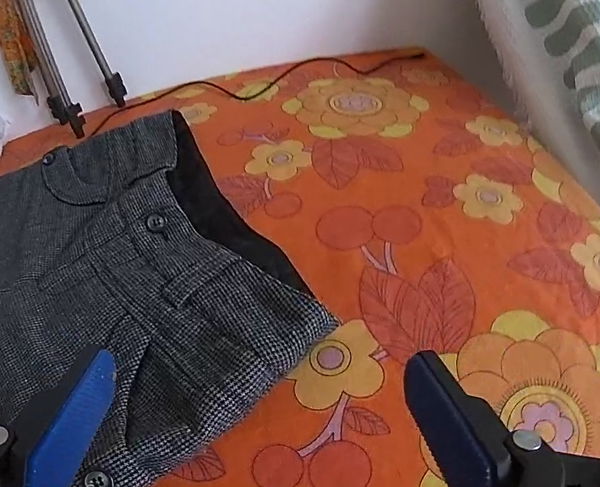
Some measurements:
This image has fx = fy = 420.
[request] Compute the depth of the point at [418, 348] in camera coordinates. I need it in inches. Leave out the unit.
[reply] 9.9
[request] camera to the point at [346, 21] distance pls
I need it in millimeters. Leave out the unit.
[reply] 567
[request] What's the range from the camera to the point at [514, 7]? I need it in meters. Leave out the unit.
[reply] 0.393
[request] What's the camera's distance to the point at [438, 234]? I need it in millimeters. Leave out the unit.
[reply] 318
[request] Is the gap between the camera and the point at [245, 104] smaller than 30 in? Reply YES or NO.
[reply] YES.
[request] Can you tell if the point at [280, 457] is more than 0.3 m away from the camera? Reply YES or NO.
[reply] NO.
